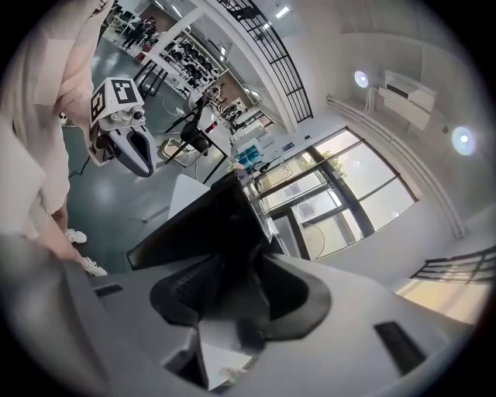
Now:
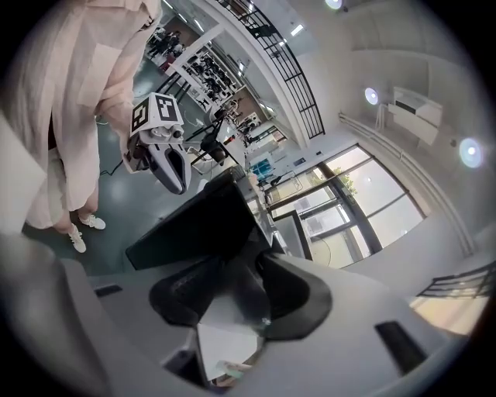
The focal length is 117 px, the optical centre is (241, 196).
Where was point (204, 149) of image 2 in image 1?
[184, 139]
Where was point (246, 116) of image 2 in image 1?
[231, 102]
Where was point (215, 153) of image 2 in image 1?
[198, 142]
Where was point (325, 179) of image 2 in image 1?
[315, 163]
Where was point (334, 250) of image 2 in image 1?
[327, 235]
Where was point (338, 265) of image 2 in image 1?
[332, 249]
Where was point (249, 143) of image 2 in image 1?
[235, 130]
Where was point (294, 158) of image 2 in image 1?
[283, 143]
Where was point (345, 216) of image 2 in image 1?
[336, 200]
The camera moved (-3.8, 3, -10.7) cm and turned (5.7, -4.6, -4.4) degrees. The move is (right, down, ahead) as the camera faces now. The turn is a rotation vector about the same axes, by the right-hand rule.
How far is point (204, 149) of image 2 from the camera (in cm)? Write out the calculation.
Same point in image 1: (184, 139)
Lens distortion: too large to triangulate
Depth ≈ 163.4 cm
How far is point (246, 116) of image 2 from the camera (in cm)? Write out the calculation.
Same point in image 1: (231, 102)
Lens distortion: too large to triangulate
Depth ≈ 662.9 cm
